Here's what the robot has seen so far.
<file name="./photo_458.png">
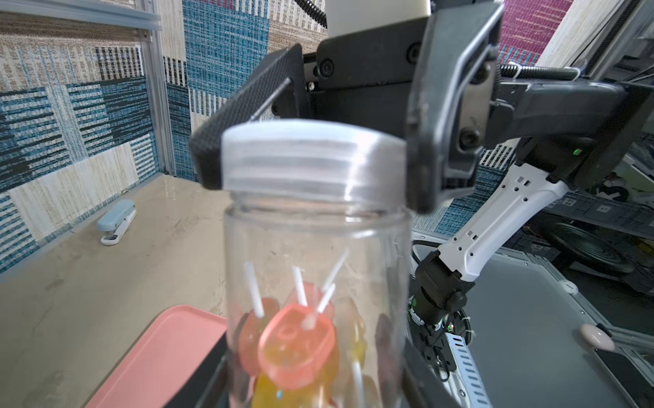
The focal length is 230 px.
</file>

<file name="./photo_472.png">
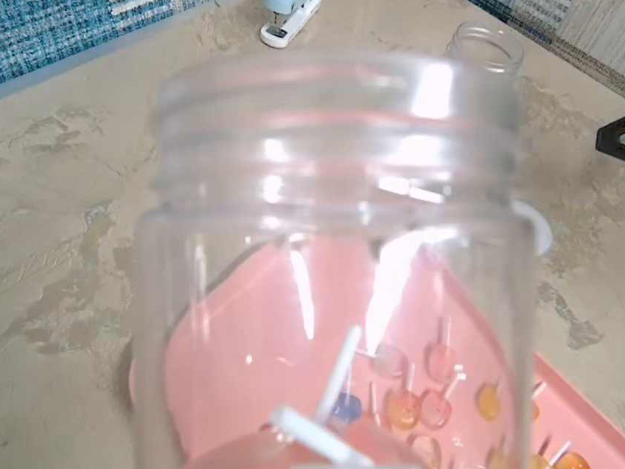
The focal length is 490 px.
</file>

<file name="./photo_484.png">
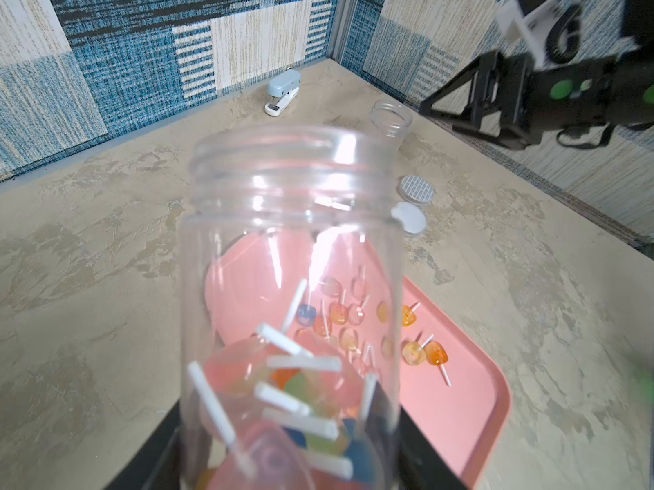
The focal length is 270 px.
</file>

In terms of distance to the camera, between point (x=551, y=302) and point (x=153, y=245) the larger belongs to point (x=551, y=302).
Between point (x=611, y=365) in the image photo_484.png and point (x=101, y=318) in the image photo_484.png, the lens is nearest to point (x=101, y=318) in the image photo_484.png.
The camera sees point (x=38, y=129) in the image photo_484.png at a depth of 31.6 centimeters.
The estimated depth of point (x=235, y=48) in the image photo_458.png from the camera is 56.6 centimeters.
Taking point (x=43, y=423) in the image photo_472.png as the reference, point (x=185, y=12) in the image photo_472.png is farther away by 25.0 centimeters.
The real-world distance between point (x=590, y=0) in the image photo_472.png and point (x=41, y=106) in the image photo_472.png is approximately 61.2 centimeters.
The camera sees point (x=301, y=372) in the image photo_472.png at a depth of 6.3 centimeters.
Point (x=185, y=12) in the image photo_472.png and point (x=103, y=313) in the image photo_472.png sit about 33.5 centimeters from each other.
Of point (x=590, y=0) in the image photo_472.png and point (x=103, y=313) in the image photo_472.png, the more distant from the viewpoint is point (x=590, y=0) in the image photo_472.png.
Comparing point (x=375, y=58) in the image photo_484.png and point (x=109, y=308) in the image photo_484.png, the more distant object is point (x=375, y=58) in the image photo_484.png.
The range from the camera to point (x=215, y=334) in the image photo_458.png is 37.2 centimeters.
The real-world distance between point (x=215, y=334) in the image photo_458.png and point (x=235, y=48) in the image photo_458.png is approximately 58.7 centimeters.
